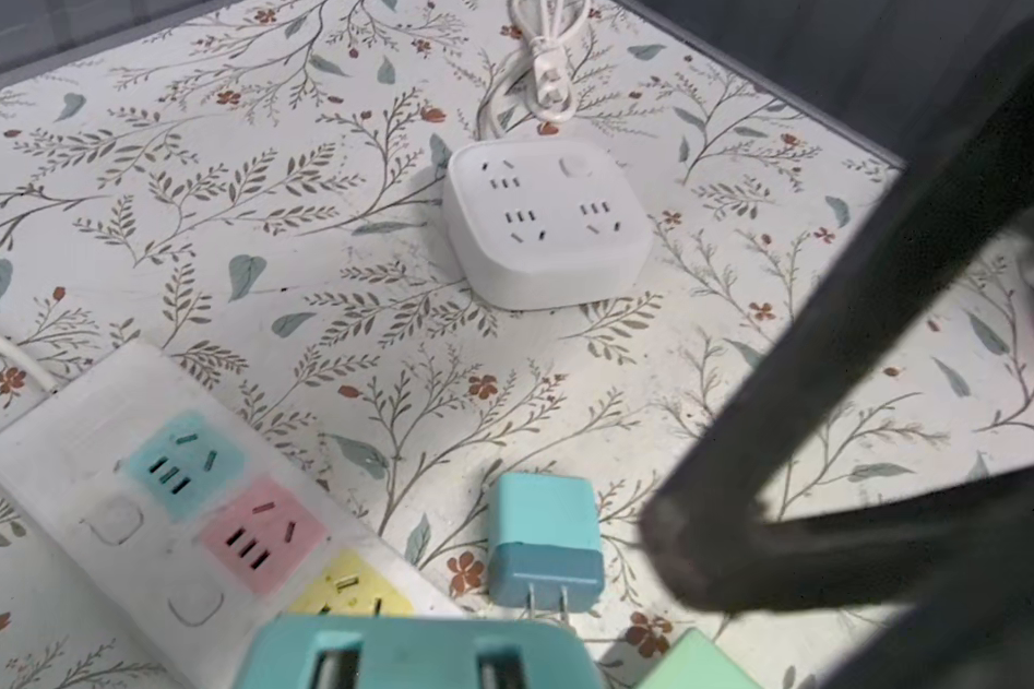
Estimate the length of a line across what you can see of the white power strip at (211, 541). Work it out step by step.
Physical span: about 7.6 cm
Opposite edges: (137, 628), (284, 457)
Span in pixels = sqrt((284 - 137)^2 + (628 - 457)^2) = 225 px
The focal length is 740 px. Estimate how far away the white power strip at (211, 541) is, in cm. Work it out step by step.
Depth = focal length * physical span / span in pixels = 740 * 7.6 / 225 = 25.0 cm
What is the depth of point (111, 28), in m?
0.52
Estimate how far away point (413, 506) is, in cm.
31.4
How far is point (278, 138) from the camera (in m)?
0.44
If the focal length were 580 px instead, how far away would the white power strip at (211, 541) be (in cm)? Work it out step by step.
Depth = focal length * physical span / span in pixels = 580 * 7.6 / 225 = 19.6 cm
